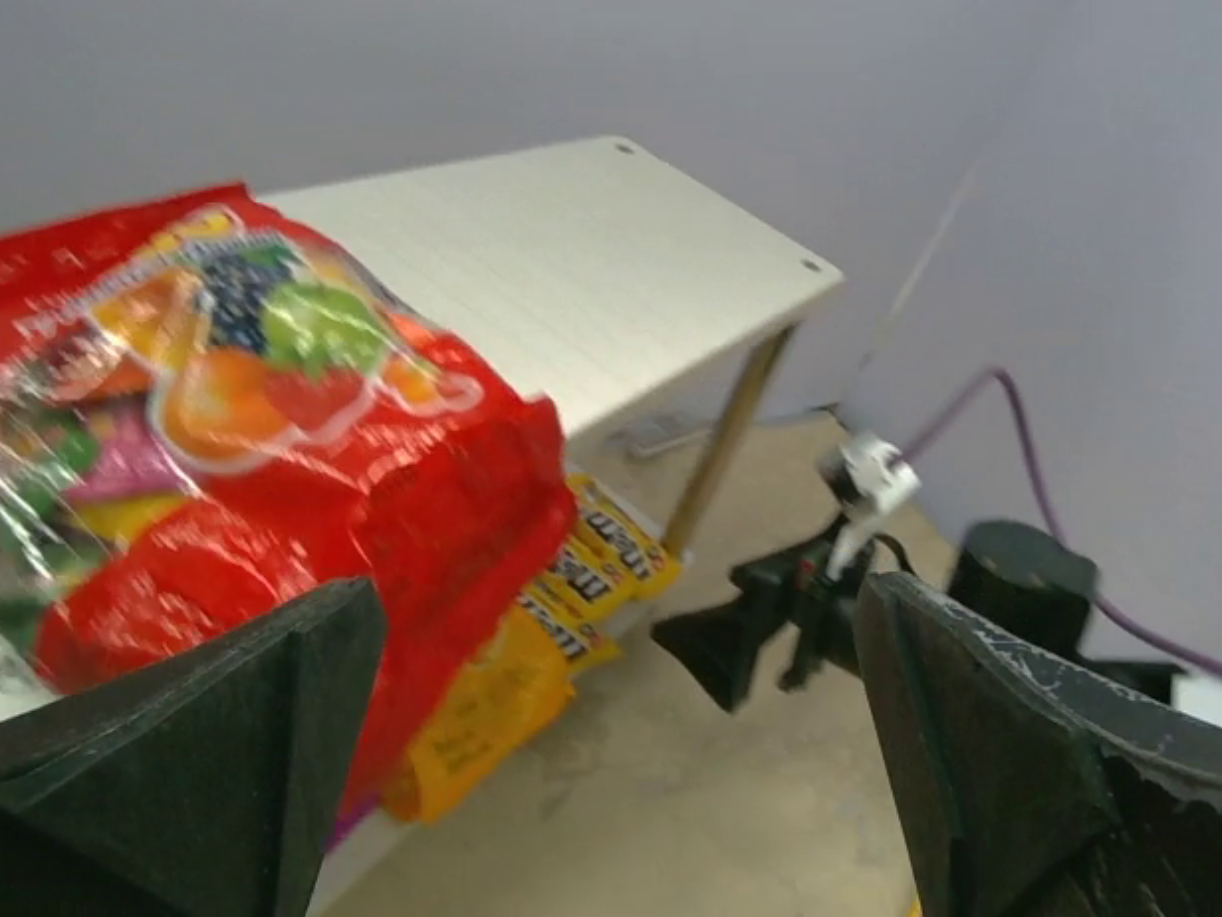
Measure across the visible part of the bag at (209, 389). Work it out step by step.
Real size ≈ 13.9 cm
Opposite edges: (20, 646), (322, 236)
Size in pixels = √((322 − 20)² + (646 − 236)²) = 509 px
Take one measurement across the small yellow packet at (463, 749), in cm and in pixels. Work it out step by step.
Real size ≈ 12.9 cm
Opposite edges: (407, 820), (550, 642)
Size in pixels = √((550 − 407)² + (820 − 642)²) = 228 px
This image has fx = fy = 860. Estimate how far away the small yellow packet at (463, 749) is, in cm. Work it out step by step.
Depth = focal length × real size ÷ size in pixels = 860 × 12.9 ÷ 228 = 48.7 cm
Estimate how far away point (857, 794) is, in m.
0.681
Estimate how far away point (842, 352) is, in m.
1.064
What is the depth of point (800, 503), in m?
0.942
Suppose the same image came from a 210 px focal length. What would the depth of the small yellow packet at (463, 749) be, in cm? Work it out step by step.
Depth = focal length × real size ÷ size in pixels = 210 × 12.9 ÷ 228 = 11.9 cm
